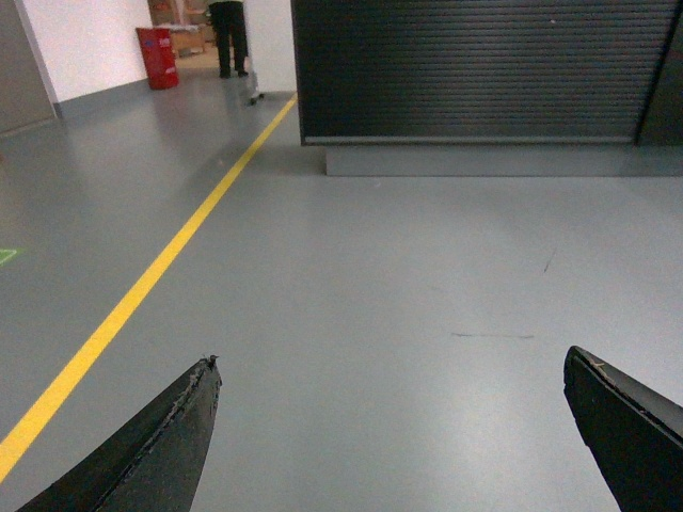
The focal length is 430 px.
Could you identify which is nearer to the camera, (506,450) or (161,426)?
(161,426)

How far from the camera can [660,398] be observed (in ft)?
0.253

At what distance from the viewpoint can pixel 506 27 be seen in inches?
59.46

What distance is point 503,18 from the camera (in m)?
1.497

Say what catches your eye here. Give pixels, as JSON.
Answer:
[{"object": "red bin", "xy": [158, 58]}]

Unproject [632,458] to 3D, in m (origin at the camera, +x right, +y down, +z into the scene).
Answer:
(0.053, 0.037, 0.081)

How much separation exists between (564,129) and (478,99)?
0.366m

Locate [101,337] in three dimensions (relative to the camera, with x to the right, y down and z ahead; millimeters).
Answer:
(-579, 171, 987)

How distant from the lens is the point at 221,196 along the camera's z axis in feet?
5.598

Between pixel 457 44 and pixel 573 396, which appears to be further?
pixel 457 44

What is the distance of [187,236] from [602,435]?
1452 millimetres

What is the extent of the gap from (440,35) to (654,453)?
5.618ft

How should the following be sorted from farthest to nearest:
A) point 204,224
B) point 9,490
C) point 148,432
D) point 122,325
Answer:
point 204,224
point 122,325
point 9,490
point 148,432

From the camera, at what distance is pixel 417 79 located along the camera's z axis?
1609 millimetres

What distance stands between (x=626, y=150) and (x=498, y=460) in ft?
5.235

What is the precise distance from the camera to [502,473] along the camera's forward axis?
0.689m

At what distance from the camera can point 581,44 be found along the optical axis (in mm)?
1527

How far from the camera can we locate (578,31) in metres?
1.507
